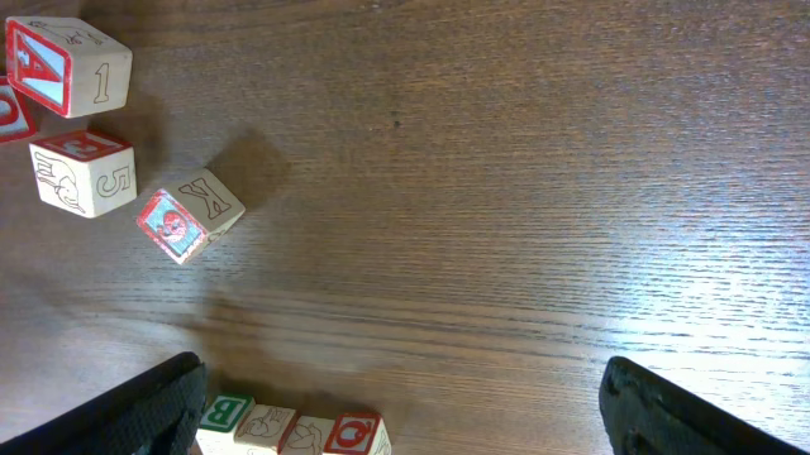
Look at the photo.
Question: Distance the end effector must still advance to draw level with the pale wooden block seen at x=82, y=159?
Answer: 0.110 metres from the fingertips.

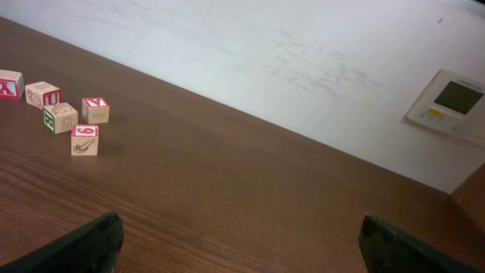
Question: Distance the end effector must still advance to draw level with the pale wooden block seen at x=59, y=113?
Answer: 0.241 metres from the fingertips.

